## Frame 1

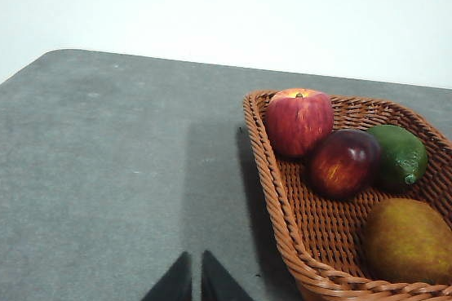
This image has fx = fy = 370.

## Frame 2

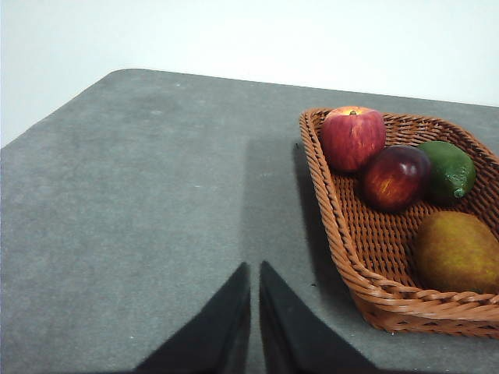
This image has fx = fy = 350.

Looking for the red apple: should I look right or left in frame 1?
right
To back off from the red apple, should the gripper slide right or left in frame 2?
left
